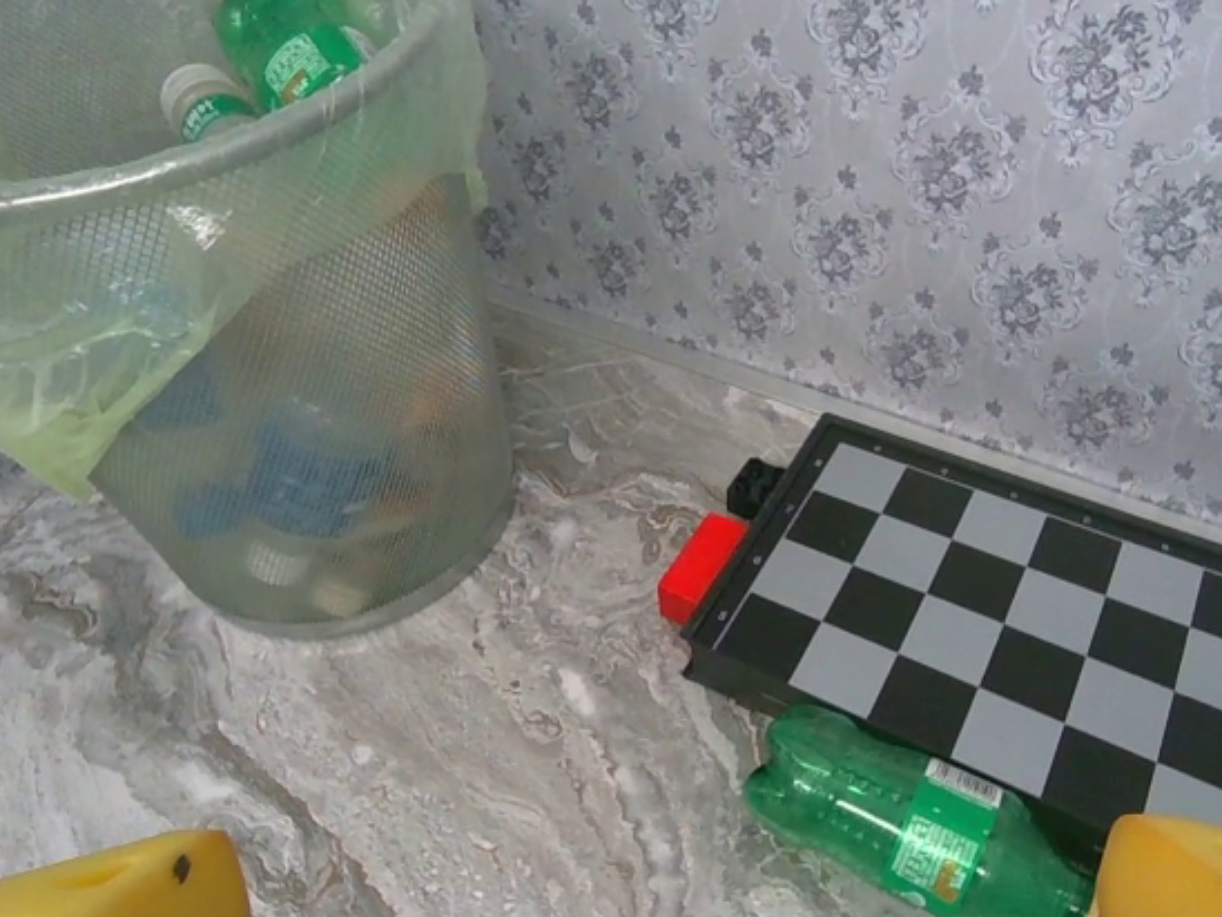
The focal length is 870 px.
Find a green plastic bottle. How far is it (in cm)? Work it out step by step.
Pixel: (919, 826)
Edge pixels: (898, 895), (960, 771)
Span in pixels = sqrt((960 - 898)^2 + (895 - 771)^2) = 139 px
True span ≈ 5.7 cm
Distance = focal length * true span / span in pixels = 870 * 5.7 / 139 = 35.7 cm
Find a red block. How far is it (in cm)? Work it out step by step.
Pixel: (716, 536)
Edge pixels: (664, 617), (728, 517)
Span in pixels = sqrt((728 - 664)^2 + (617 - 517)^2) = 119 px
True span ≈ 6.7 cm
Distance = focal length * true span / span in pixels = 870 * 6.7 / 119 = 49.0 cm
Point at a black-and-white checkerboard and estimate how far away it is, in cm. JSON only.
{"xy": [1118, 668], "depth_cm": 40.8}
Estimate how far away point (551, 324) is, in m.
0.670
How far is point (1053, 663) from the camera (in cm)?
41.2
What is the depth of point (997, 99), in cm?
43.1
